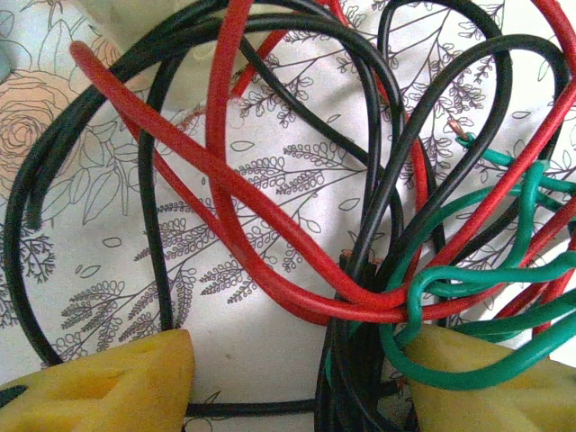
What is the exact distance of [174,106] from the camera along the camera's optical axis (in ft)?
0.36

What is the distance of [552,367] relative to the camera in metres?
0.07

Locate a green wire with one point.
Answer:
[469,278]

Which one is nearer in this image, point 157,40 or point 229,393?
point 157,40

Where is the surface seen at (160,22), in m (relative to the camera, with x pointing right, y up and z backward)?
(-0.026, 0.039, -0.069)

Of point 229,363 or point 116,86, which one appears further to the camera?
point 229,363

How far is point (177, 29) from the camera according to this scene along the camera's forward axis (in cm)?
6.8

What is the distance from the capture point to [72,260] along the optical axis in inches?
3.99

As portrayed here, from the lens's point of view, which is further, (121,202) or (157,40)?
(121,202)

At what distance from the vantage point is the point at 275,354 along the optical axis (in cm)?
9.6

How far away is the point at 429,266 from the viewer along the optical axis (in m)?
0.08

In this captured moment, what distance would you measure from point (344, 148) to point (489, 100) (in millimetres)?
49

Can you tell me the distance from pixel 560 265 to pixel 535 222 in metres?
0.04

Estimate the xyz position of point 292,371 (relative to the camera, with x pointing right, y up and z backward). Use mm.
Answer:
(0, -42, -95)

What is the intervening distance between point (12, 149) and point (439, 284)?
0.13m

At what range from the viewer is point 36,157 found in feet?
0.22

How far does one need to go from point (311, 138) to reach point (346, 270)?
48 millimetres

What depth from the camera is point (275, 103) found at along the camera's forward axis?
4.30 inches
